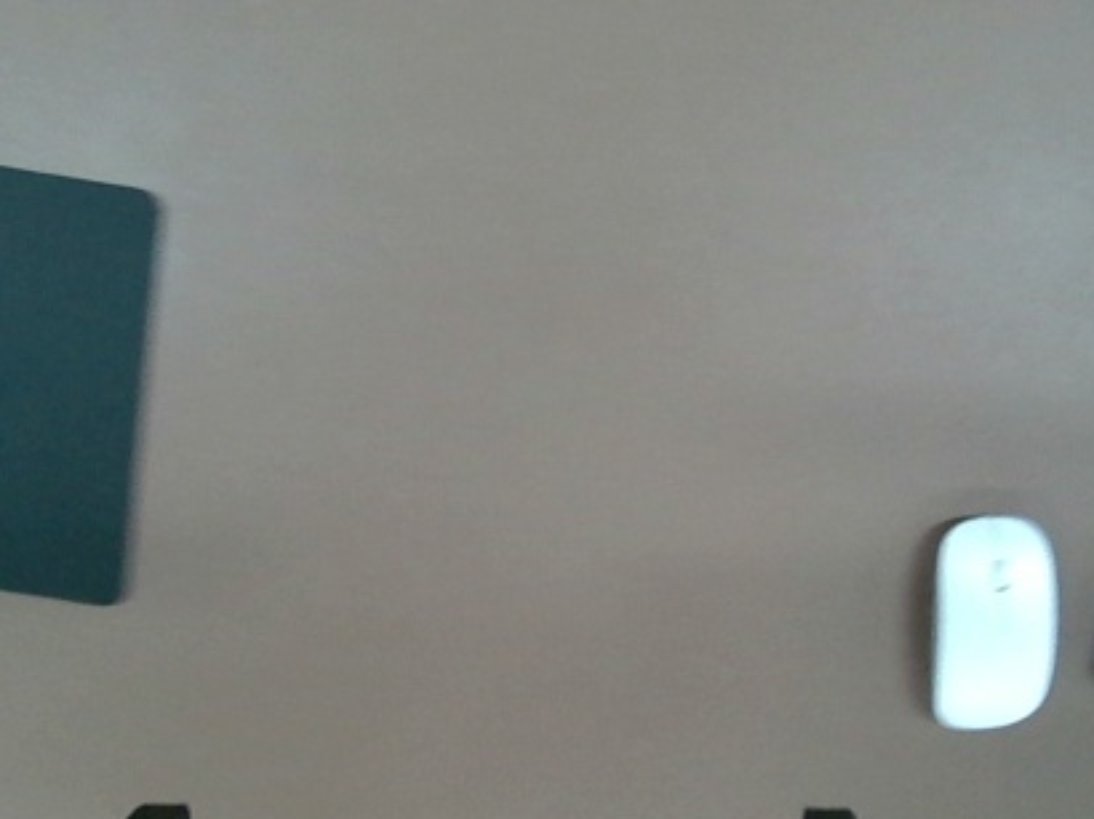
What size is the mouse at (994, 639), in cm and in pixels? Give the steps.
True span ≈ 11.0 cm
Opposite edges: (992, 727), (999, 517)
Span in pixels = √((999 - 992)² + (727 - 517)²) = 210 px
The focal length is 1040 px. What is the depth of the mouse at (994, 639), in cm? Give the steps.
Distance from the camera = focal length × true span / span in pixels = 1040 × 11.0 / 210 = 54.5 cm
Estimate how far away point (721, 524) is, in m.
0.525
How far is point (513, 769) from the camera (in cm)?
54.6
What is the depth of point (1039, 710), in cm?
54.8
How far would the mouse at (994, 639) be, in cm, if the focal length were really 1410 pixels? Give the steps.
Distance from the camera = focal length × true span / span in pixels = 1410 × 11.0 / 210 = 73.9 cm
